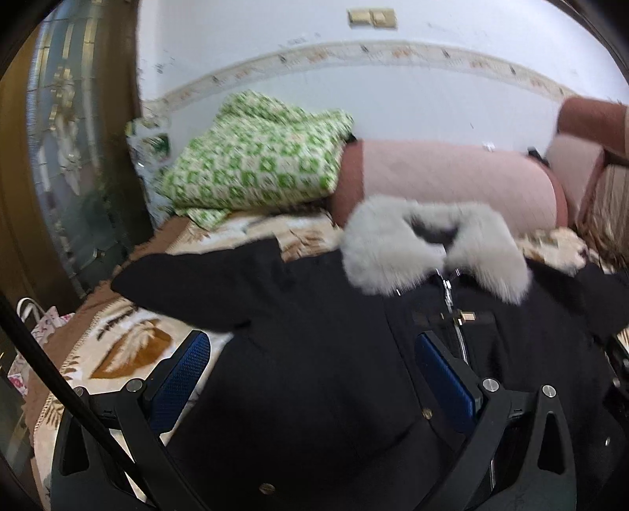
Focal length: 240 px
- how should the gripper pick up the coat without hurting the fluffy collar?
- grip the sturdy dark fabric near the shoulders and lift slowly, keeping the jaws off the fur and the zip.
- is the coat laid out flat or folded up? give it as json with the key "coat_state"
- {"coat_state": "laid out flat"}
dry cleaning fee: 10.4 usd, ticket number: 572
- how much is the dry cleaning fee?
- 10.4 usd
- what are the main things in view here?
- black coat, green and white pillow, patterned bedspread, pink cushions
- The spot at pixel (488, 367) and the spot at pixel (351, 91): which of them is farther from the lens?
- Farther: the spot at pixel (351, 91)
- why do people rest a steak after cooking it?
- resting lets the juices settle back into the meat so less runs out when you cut it.
- How far is the spot at pixel (210, 434) from me, looking through this camera?
- 0.146 m or so.
- Figure out whether the black coat at (315, 354) or the point at (252, 157) is nearer the camera.
- The black coat is nearer the lens.
